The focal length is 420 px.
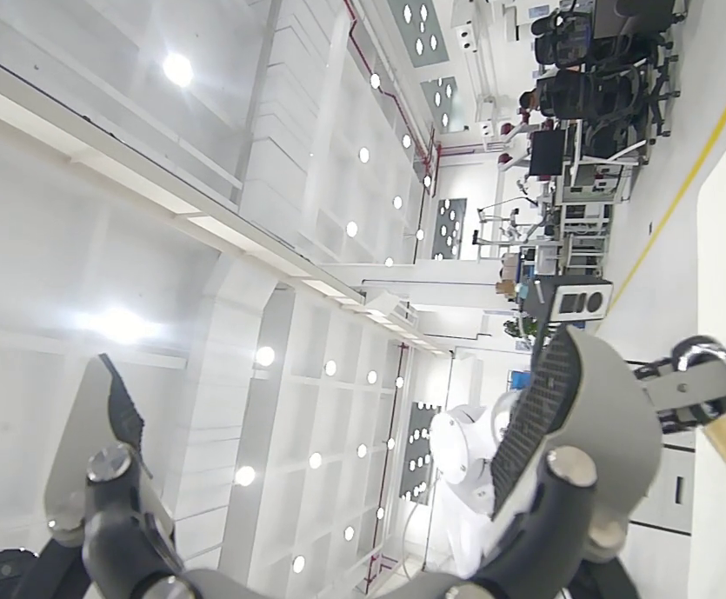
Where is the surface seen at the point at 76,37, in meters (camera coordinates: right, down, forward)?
(-2.073, -1.940, 2.828)

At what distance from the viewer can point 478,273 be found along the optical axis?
5727mm

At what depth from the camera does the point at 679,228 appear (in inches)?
129.06

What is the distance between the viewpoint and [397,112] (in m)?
6.892

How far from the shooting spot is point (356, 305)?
5.627 meters

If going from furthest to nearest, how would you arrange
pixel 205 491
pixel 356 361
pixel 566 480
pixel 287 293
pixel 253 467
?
pixel 356 361 > pixel 287 293 > pixel 253 467 > pixel 205 491 > pixel 566 480

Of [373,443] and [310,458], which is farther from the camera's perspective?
[373,443]

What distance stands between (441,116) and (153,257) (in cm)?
553.8

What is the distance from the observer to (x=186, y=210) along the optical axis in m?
3.240

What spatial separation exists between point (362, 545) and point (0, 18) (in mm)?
7165

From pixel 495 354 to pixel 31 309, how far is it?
5.901m

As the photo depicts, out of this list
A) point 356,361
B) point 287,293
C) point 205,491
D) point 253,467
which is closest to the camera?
point 205,491

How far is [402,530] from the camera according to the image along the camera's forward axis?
20.981ft

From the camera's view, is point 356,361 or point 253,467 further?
point 356,361

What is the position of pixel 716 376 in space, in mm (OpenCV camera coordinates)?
(203, 44, 256)

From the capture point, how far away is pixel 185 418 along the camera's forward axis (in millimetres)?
3514

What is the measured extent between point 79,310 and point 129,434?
3404 mm

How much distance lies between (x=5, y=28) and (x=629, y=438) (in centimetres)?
378.1

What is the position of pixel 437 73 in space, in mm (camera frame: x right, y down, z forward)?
(1168, -3518, 6936)

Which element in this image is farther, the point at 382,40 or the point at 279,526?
the point at 382,40

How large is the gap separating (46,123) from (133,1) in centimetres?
162.8

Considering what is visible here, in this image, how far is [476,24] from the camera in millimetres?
5796

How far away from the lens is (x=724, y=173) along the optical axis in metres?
0.587
